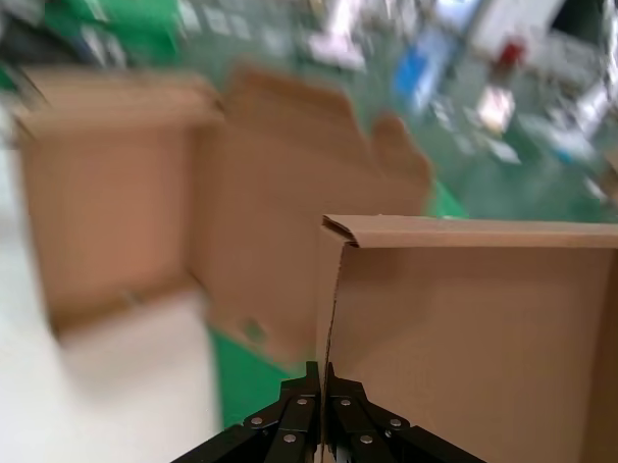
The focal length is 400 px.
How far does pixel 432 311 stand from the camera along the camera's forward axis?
192mm

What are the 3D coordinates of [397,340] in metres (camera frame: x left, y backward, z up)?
(-0.042, -0.189, -0.052)

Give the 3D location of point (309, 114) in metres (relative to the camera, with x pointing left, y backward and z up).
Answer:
(0.000, -0.330, 0.096)

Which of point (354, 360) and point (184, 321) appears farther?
point (184, 321)

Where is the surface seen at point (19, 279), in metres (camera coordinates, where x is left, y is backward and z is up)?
(0.312, -0.425, -0.052)

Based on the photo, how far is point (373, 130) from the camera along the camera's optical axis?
0.31m

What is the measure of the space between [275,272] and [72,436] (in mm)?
224

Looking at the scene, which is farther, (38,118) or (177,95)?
(177,95)

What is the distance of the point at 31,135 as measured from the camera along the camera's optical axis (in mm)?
306

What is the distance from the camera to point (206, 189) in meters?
0.42

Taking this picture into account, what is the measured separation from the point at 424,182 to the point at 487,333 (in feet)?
0.45

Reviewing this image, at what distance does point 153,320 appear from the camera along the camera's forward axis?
17.20 inches

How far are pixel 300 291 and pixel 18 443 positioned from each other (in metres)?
0.26

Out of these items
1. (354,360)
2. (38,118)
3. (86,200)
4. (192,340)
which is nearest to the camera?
(354,360)

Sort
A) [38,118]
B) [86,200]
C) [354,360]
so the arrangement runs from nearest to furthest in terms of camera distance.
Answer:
[354,360]
[38,118]
[86,200]

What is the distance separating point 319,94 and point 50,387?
0.35 metres

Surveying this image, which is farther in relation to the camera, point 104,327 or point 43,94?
point 104,327

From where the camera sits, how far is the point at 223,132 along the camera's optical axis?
38.3 cm

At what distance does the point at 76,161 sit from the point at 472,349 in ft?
1.11

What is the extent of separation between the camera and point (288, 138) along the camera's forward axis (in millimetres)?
345

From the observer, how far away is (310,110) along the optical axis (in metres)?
0.33

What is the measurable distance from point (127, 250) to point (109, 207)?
58 millimetres

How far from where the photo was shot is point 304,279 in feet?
1.22
